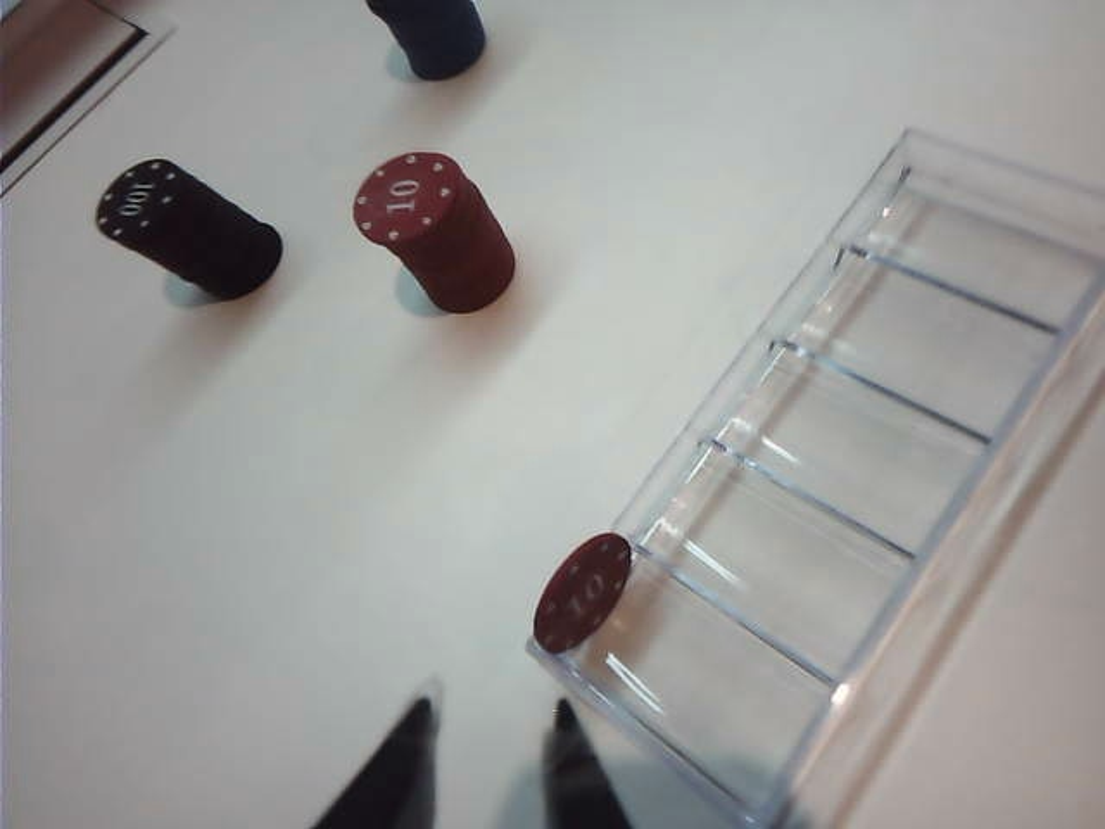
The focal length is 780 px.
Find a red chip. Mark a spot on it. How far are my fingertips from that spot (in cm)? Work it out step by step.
Where the fingertips would meet: at (490, 731), depth ≈ 9.5 cm
Red chip: at (584, 588), depth ≈ 22.0 cm
Ahead = object depth - fingertip depth = 22.0 - 9.5 = 12.5 cm
Right of the fingertips ≈ 1.4 cm
Down from the fingertips ≈ 1.0 cm
Total distance = sqrt(ahead^2 + right^2 + down^2) = sqrt(12.5^2 + 1.4^2 + 1.0^2) = 12.6 cm
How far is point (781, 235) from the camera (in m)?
0.282
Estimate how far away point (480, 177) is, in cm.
33.8
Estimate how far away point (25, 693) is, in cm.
29.2
